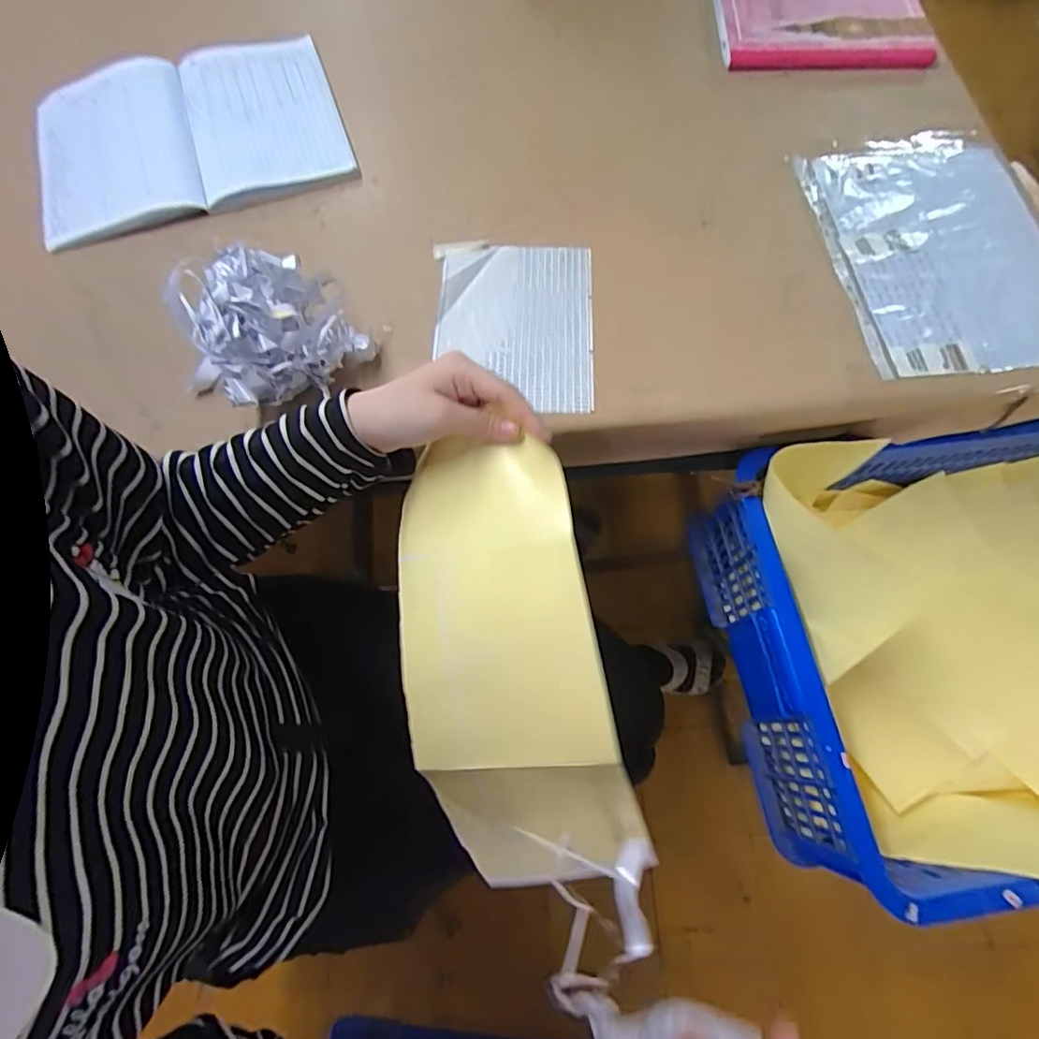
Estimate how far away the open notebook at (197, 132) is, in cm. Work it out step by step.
Edge pixels: (38, 175), (335, 99)
True span ≈ 35.4 cm
Apparent span = sqrt((335 - 38)^2 + (175 - 99)^2) = 307 px
Focal length ≈ 550 px
Distance from the camera = focal length * true span / apparent span = 550 * 35.4 / 307 = 63.4 cm
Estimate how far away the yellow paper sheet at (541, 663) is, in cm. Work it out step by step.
Edge pixels: (448, 441), (553, 883)
True span ≈ 35.9 cm
Apparent span = sqrt((553 - 448)^2 + (883 - 441)^2) = 454 px
Distance from the camera = focal length * true span / apparent span = 550 * 35.9 / 454 = 43.5 cm
